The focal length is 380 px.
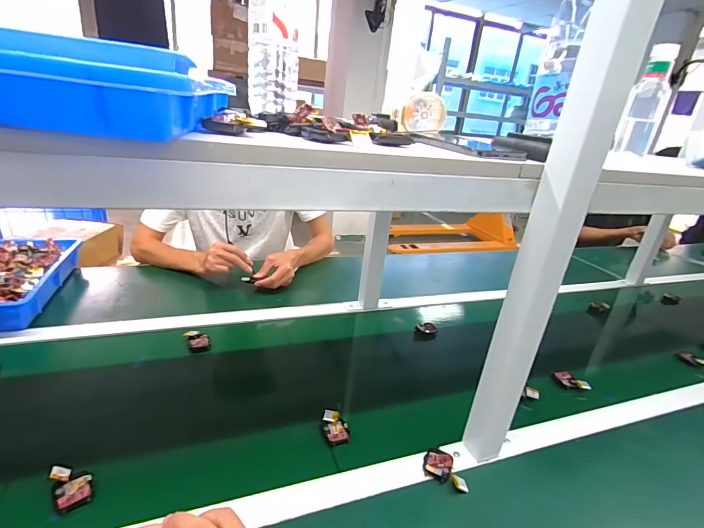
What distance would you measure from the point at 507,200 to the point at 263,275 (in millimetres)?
638

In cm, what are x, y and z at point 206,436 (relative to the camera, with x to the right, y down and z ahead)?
(-45.0, 53.3, 117.1)

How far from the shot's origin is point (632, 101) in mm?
710

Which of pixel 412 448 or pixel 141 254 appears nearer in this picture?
pixel 412 448

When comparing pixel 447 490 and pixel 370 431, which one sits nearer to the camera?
pixel 447 490

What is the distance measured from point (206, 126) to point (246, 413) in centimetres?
104.6

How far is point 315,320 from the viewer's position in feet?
3.91

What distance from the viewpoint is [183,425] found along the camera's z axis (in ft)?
3.87

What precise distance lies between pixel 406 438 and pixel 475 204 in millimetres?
612

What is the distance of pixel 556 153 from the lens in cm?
40.3

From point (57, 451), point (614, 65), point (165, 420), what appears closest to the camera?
point (614, 65)

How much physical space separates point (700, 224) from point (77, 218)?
346.8 cm

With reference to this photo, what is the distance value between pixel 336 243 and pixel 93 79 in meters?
2.71

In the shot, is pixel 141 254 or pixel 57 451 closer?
pixel 141 254

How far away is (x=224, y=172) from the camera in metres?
0.31

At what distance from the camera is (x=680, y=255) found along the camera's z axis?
5.651ft

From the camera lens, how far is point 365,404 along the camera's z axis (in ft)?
2.93

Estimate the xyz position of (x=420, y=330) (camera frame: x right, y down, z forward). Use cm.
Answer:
(15.0, 14.6, 83.1)

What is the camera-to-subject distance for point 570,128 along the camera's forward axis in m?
0.39

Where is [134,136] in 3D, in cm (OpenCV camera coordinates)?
(-15.0, -8.8, 26.0)

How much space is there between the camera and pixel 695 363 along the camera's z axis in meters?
0.79

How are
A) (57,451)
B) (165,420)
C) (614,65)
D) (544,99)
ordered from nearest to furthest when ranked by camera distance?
(614,65)
(544,99)
(165,420)
(57,451)

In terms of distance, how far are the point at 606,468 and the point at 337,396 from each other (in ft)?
2.38
